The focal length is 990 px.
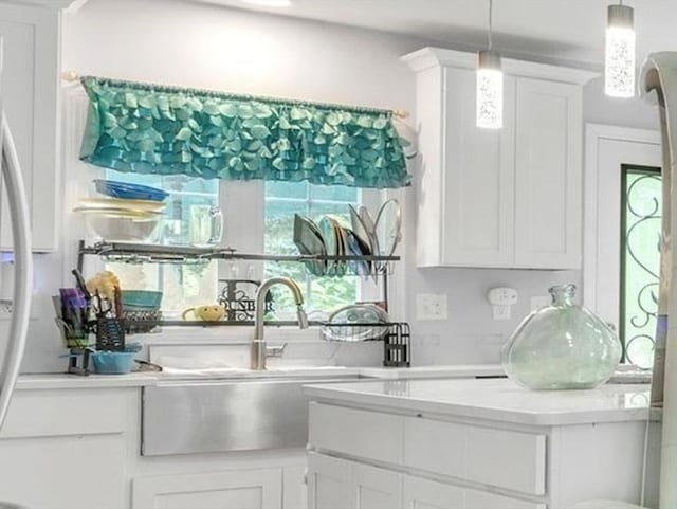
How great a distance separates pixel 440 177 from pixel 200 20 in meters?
1.28

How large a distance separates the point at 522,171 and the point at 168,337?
184 centimetres

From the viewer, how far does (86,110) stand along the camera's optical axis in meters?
4.02

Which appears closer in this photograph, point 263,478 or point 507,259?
point 263,478

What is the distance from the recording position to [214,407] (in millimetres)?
3604

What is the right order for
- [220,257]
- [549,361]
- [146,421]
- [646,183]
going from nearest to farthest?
1. [549,361]
2. [146,421]
3. [220,257]
4. [646,183]

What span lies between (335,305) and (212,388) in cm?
110

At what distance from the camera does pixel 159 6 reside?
4219 millimetres

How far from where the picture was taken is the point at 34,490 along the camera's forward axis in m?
3.30

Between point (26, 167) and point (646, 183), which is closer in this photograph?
point (26, 167)

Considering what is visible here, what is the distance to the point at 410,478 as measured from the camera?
7.09 feet

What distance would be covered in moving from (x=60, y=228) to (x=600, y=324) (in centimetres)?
237

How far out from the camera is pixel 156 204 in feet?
12.8

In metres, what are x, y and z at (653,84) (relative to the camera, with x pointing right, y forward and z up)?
(0.69, 2.19, 0.38)

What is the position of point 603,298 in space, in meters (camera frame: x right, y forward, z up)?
(1.42, 5.31, -0.24)

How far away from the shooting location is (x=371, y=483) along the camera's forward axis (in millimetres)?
2293

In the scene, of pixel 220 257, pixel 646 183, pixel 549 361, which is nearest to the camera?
pixel 549 361

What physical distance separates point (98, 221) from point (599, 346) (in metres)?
2.23

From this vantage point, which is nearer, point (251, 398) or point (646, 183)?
point (251, 398)

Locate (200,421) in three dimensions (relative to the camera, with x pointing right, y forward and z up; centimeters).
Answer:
(-50, 357, -60)

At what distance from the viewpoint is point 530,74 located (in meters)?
4.73

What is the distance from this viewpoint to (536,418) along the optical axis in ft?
6.01

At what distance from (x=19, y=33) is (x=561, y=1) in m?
2.18
